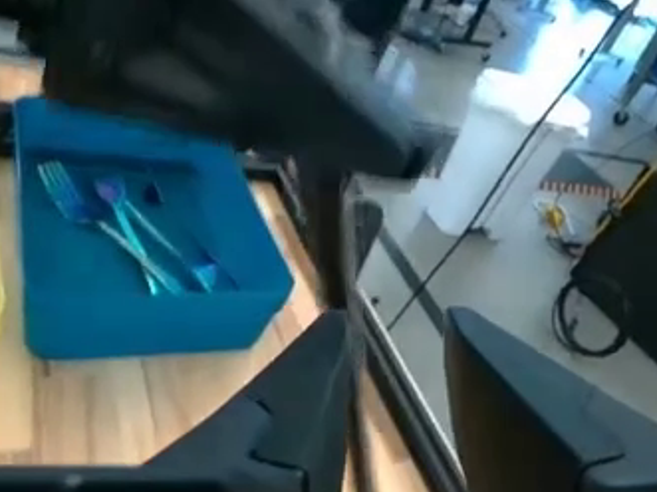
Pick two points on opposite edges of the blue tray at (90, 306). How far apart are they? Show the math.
Physical span ≈ 19.3 cm
Edge pixels: (21, 231), (262, 219)
Span in pixels = √((262 - 21)² + (231 - 219)²) = 241 px
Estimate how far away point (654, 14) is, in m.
4.352
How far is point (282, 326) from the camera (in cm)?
53.8
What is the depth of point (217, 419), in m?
0.067
